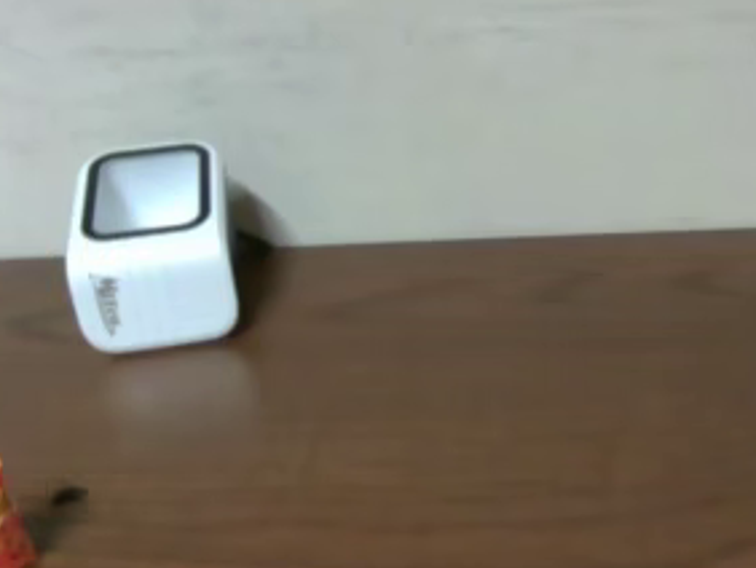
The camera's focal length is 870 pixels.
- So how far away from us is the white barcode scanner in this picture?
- 49.8 cm
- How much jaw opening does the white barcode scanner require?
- 8.7 cm
